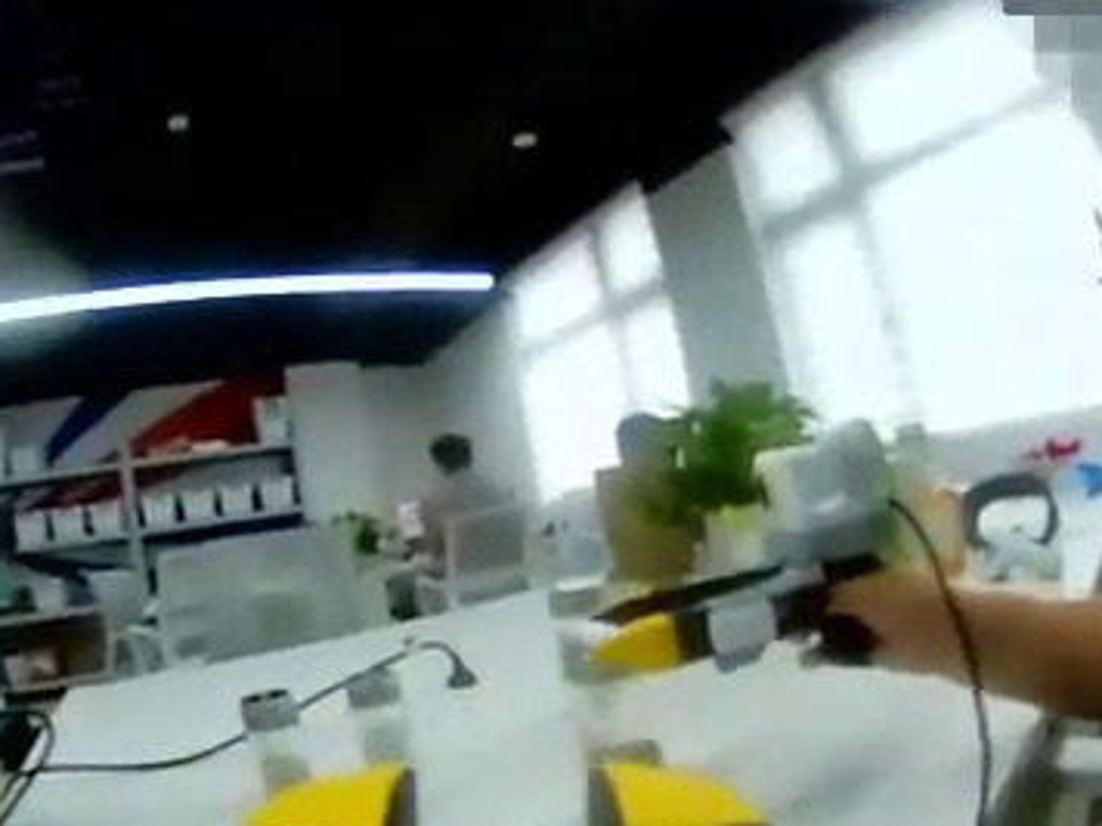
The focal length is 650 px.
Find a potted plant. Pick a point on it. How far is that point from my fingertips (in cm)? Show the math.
Where the fingertips would meet: pixel (491, 731), depth ≈ 12.4 cm
Potted plant: pixel (707, 493), depth ≈ 115.9 cm
Ahead = object depth - fingertip depth = 115.9 - 12.4 = 103.5 cm
Right of the fingertips ≈ 37.8 cm
Down from the fingertips ≈ -3.0 cm
Distance = √(ahead² + right² + down²) = √(103.5² + 37.8² + (-3.0)²) = 110.2 cm
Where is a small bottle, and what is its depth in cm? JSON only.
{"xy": [273, 722], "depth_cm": 44.6}
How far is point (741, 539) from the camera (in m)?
1.06
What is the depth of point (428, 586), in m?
3.11
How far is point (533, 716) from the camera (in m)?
0.60
